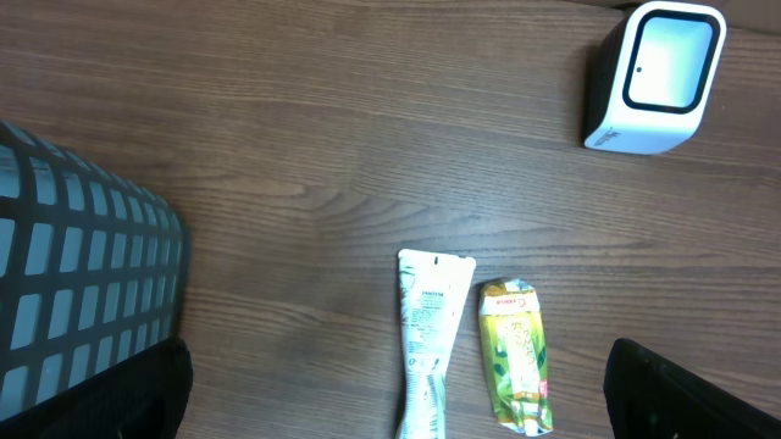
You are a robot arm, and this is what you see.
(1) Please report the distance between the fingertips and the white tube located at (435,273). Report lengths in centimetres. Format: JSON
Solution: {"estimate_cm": 30.2}
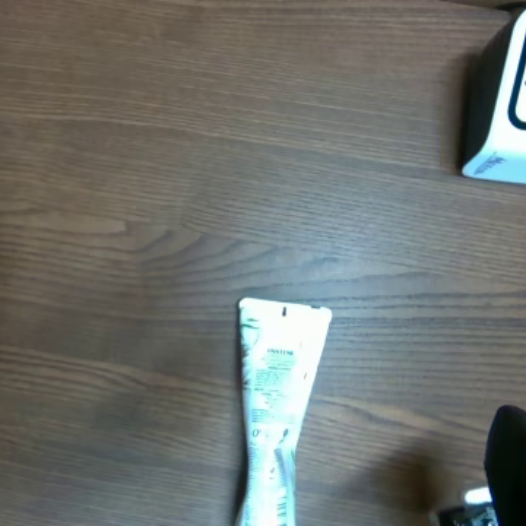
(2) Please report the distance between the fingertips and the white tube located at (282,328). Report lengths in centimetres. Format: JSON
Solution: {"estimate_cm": 30.1}
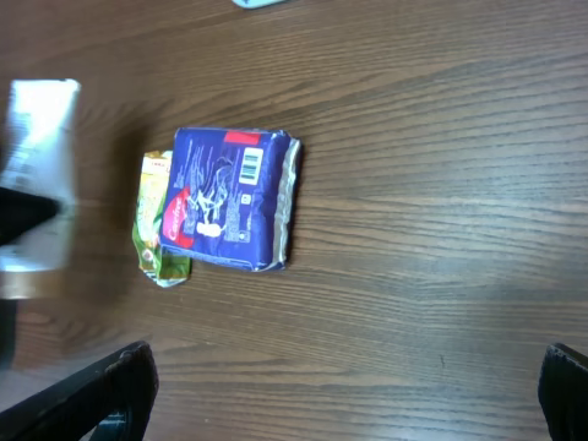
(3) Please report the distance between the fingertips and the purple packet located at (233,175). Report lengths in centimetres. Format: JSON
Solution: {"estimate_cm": 29.9}
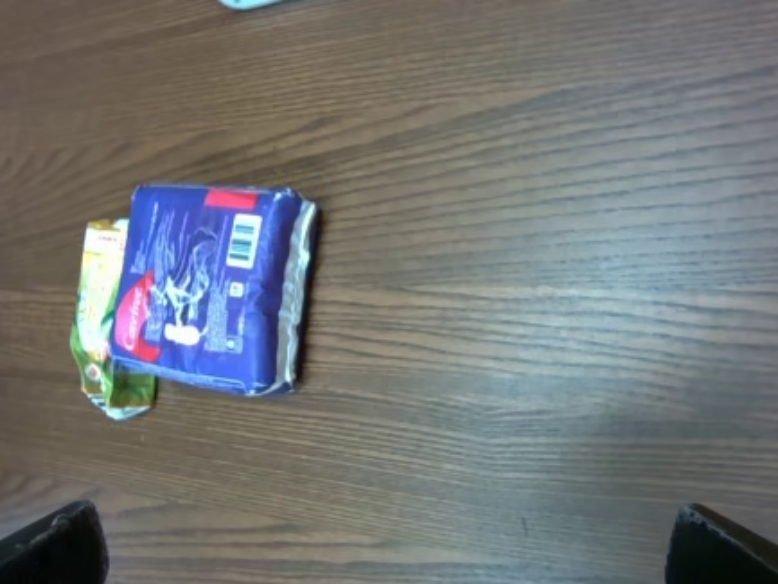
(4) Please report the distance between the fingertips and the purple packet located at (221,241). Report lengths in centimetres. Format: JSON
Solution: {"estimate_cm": 30.0}
